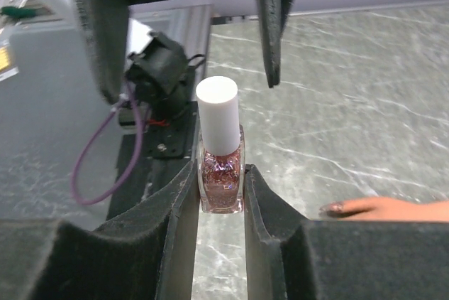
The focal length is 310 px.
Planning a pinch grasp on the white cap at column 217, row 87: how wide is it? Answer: 1.5 cm
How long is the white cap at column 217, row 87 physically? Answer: 3.2 cm
